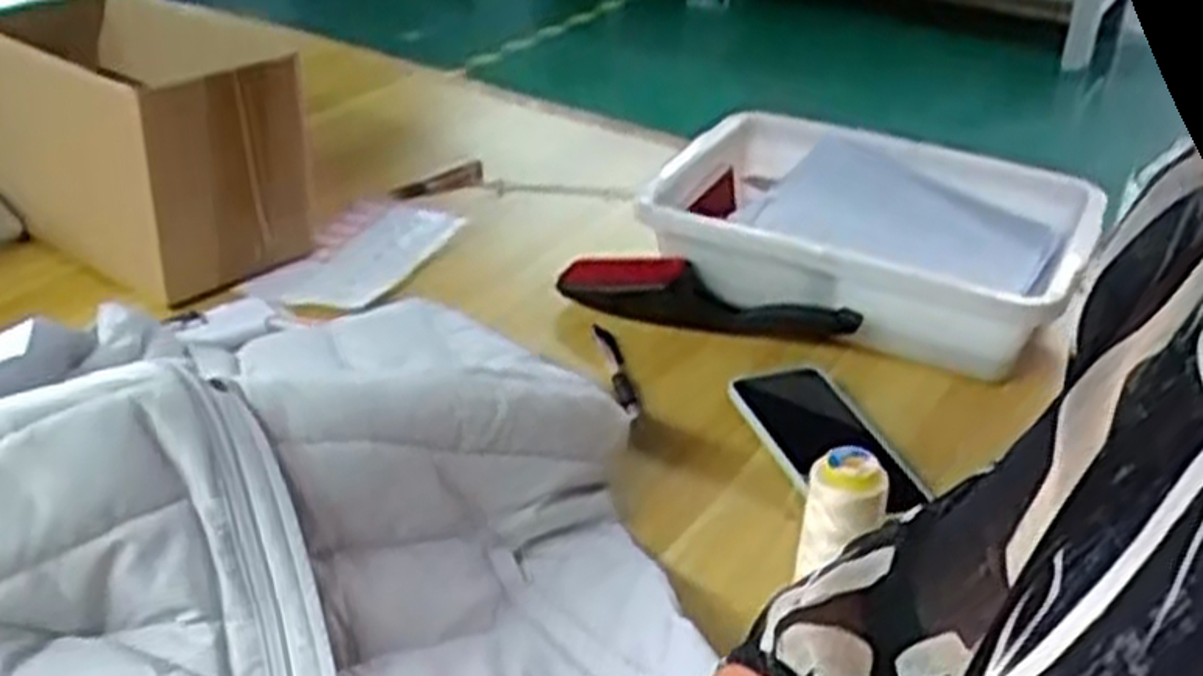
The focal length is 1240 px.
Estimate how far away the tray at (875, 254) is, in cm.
102.9
